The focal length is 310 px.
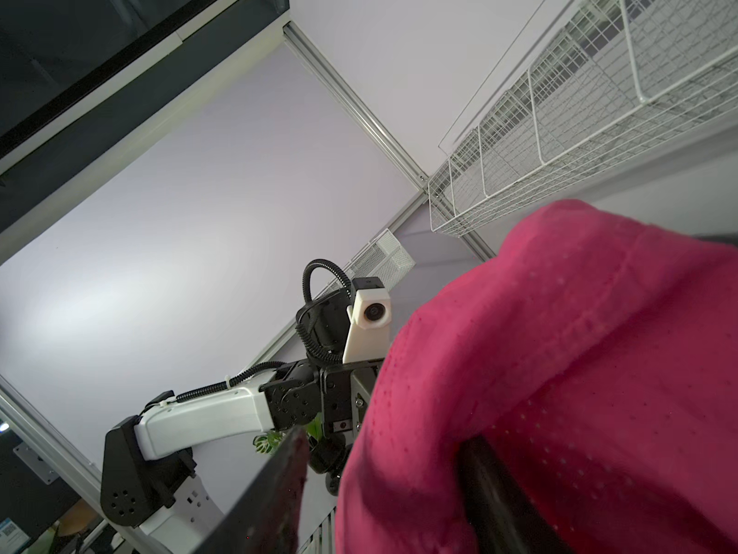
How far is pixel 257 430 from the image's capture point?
37.3 cm

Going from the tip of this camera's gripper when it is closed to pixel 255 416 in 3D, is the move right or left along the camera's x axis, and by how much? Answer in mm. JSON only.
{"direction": "left", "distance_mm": 136}

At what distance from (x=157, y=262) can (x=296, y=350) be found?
15.30 inches

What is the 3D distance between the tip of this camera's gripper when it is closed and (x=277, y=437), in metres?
0.665

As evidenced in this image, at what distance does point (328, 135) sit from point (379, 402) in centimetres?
86.3

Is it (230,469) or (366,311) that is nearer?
(366,311)

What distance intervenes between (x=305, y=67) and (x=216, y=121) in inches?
11.02

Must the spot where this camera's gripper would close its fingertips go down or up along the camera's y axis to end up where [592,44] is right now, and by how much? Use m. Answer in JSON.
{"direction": "up", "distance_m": 0.298}

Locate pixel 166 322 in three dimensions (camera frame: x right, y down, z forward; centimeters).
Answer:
(-48.2, 10.1, 76.1)

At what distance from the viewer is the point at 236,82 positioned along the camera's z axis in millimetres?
835

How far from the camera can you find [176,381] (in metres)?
0.756

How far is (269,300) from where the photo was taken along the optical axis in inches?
31.34

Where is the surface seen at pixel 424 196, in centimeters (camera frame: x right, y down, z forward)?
(15.7, -20.9, 85.7)

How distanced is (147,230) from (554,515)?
91.9 centimetres

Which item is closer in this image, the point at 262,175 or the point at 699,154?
the point at 699,154

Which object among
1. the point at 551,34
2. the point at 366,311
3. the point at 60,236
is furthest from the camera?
the point at 60,236

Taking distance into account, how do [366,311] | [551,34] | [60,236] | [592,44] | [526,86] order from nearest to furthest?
[366,311], [592,44], [551,34], [526,86], [60,236]

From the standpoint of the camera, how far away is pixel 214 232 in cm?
79.3

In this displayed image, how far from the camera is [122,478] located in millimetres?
381

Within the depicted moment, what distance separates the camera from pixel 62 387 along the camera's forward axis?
28.47 inches

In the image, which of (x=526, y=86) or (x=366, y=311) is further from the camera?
(x=526, y=86)

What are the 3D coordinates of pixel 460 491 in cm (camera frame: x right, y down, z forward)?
(2.4, 5.3, 8.2)

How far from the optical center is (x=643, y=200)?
1.459 ft

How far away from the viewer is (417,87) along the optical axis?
628 mm

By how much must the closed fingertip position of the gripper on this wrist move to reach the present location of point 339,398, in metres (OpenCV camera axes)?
(-0.030, 0.054, 0.190)

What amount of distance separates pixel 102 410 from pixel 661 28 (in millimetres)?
1125

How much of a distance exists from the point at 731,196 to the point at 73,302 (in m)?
1.189
